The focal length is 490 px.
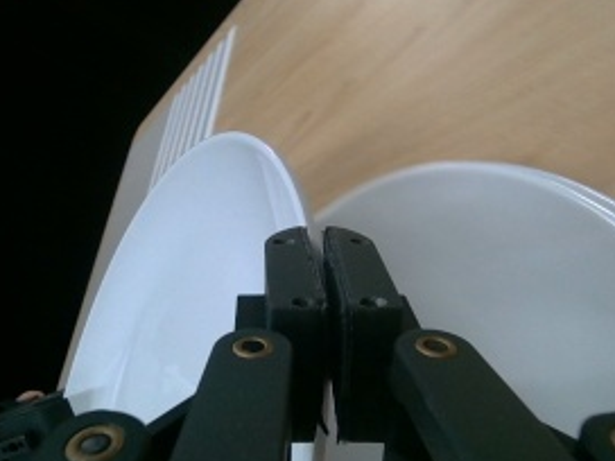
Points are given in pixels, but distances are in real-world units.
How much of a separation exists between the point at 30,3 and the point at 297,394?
1.53m

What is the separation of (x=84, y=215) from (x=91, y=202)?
0.144 ft

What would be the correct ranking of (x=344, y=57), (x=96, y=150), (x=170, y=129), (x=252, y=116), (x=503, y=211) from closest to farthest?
(x=503, y=211)
(x=344, y=57)
(x=252, y=116)
(x=170, y=129)
(x=96, y=150)

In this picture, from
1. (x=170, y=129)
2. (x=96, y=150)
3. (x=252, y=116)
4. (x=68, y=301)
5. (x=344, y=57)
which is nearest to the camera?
(x=344, y=57)

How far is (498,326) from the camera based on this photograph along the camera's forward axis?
0.15 metres

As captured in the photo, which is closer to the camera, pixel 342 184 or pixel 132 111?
pixel 342 184

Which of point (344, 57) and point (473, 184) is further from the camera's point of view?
point (344, 57)

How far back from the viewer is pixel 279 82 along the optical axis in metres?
0.36

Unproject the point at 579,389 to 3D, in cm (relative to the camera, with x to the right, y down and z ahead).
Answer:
(6.7, 4.0, 12.5)

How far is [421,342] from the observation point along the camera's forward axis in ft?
0.23

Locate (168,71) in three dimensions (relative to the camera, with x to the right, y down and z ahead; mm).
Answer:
(-434, -495, 1508)

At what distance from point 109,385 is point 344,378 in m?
0.20

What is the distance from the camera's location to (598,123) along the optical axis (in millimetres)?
154

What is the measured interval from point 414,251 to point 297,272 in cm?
10.0

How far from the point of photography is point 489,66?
19.8 cm

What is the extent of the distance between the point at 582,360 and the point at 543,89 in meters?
0.09

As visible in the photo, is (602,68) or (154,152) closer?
(602,68)

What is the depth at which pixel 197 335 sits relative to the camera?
0.21 metres

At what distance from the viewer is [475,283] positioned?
158 mm

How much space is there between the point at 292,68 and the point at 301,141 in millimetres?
78

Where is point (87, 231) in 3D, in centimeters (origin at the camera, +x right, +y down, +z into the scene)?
(-60.3, 0.3, 130.3)

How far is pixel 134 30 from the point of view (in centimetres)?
143.9

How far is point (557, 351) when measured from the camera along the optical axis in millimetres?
134
